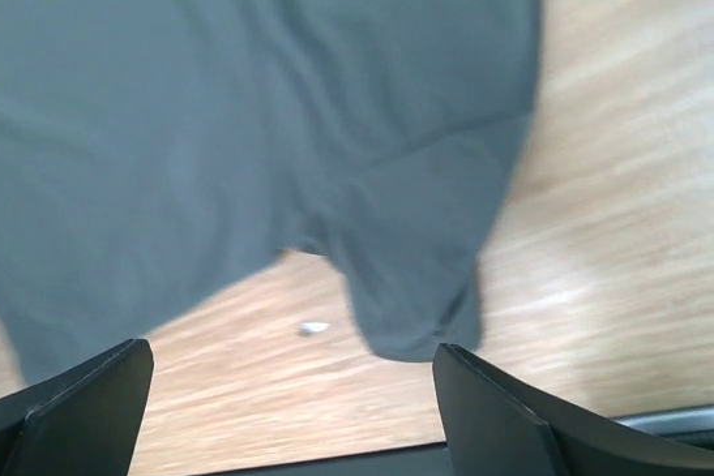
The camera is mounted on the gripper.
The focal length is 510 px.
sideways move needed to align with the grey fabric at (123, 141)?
12.1 cm to the left
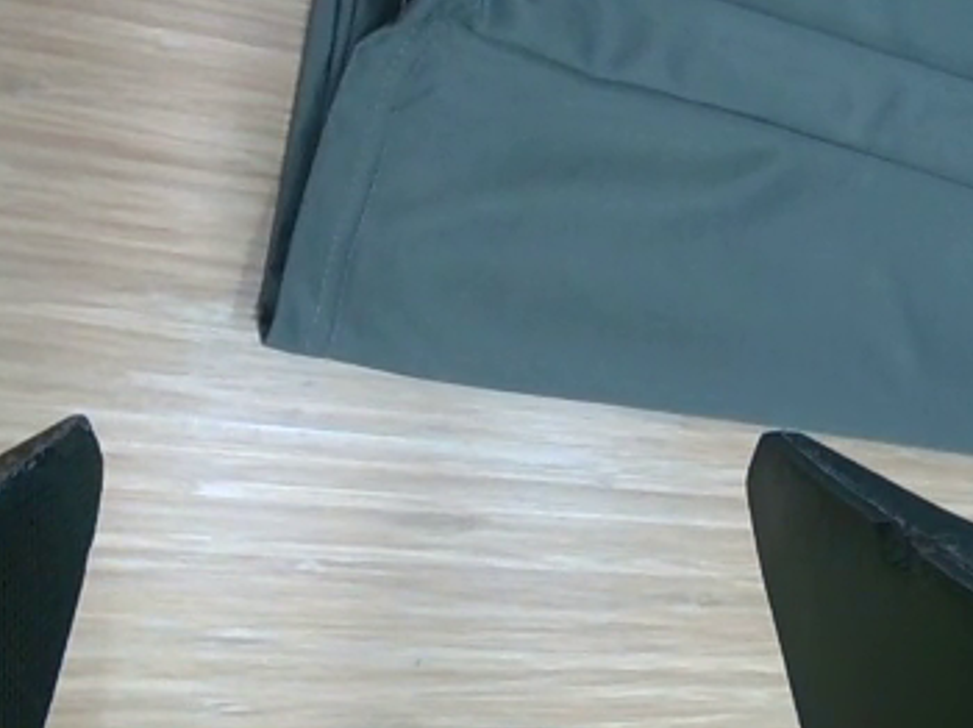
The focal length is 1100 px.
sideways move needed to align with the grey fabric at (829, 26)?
11.9 cm to the right
